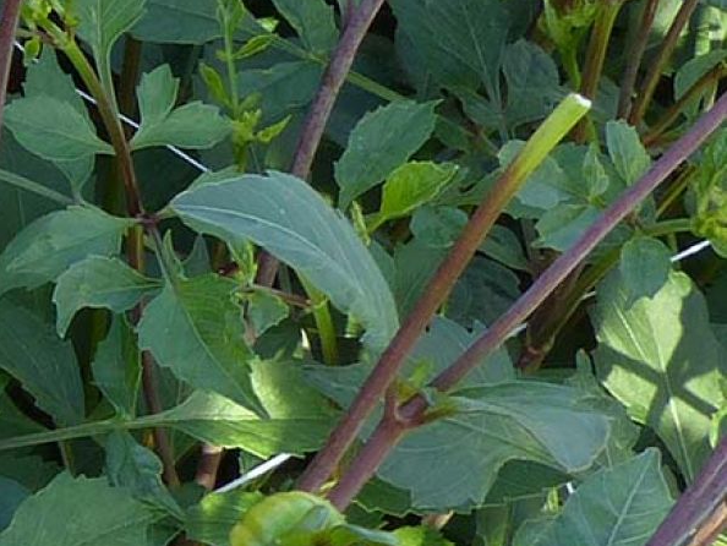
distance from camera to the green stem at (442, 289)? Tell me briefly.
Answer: Along the camera's viewing axis, the green stem at (442, 289) is 0.737 m out.
